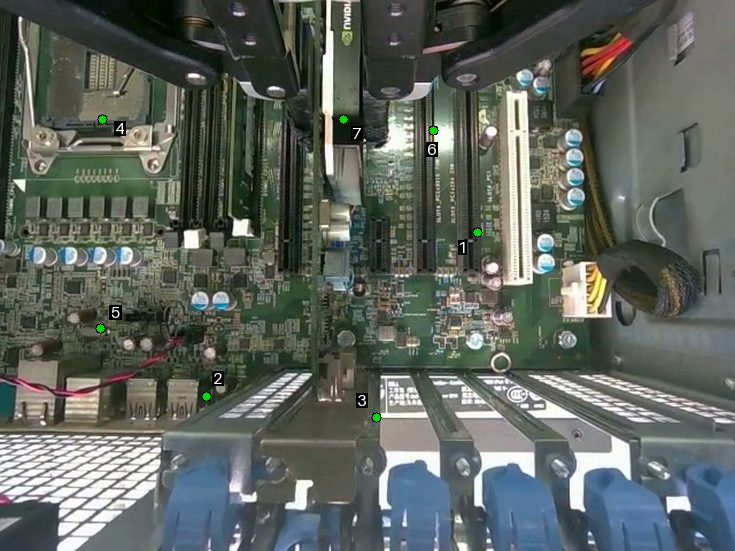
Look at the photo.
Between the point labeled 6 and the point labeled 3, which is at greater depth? the point labeled 6
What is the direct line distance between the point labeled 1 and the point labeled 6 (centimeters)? about 5.3 centimeters
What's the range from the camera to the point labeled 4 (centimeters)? about 21.7 centimeters
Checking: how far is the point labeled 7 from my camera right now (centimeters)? about 12.7 centimeters
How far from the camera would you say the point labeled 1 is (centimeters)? about 20.7 centimeters
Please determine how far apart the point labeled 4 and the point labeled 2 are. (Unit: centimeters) about 14.2 centimeters
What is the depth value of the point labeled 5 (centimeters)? about 20.9 centimeters
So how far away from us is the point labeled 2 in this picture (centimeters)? about 19.7 centimeters
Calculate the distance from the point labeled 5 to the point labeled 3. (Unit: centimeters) about 15.6 centimeters
